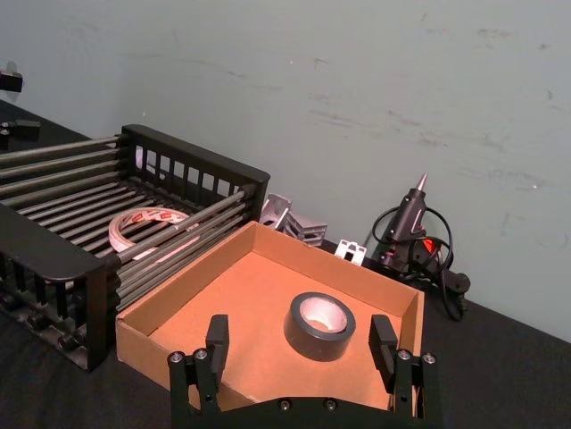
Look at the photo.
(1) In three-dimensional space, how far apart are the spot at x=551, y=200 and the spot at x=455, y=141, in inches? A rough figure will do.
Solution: 5in
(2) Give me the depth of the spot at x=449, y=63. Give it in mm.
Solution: 382mm
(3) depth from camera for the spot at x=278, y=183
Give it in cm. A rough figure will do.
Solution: 51cm
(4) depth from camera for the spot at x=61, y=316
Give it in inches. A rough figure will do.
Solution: 10in
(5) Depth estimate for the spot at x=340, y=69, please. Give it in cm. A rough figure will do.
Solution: 43cm
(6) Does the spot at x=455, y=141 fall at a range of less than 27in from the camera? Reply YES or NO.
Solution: YES
